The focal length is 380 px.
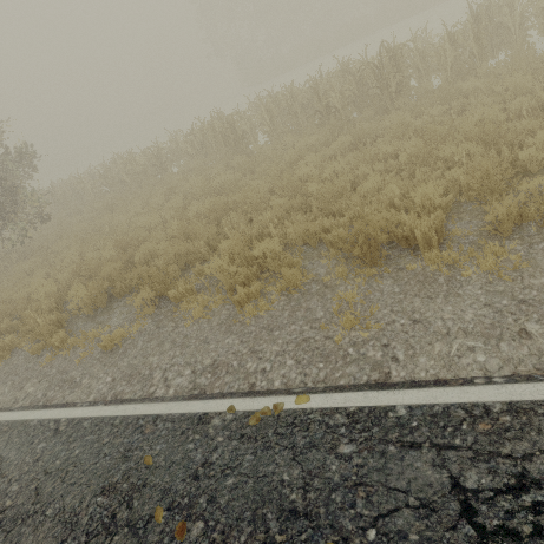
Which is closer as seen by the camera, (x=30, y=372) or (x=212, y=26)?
(x=30, y=372)

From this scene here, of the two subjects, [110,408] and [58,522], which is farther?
[110,408]

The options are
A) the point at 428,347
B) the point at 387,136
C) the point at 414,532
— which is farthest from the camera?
the point at 387,136

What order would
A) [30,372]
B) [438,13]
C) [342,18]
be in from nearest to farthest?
[30,372] < [438,13] < [342,18]

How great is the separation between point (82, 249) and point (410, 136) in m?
10.0

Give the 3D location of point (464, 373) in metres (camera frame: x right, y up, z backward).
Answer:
(1.70, -0.88, -3.68)

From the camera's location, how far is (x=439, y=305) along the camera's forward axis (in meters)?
4.49

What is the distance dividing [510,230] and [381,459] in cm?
332

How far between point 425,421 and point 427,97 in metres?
9.52

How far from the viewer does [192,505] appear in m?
3.44

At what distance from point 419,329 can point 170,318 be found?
13.3ft

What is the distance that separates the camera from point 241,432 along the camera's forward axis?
154 inches

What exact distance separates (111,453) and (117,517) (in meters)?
0.82

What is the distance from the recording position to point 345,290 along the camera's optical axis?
5.32 m

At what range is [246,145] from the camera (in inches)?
532

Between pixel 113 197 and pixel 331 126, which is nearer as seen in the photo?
pixel 331 126

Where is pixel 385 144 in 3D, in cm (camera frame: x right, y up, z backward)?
(254, 295, -867)

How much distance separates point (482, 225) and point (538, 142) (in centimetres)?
206

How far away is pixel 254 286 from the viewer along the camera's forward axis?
5.87 meters

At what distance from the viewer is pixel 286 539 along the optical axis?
2964 millimetres

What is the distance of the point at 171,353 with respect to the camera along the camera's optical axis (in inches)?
225

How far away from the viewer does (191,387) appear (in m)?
4.89
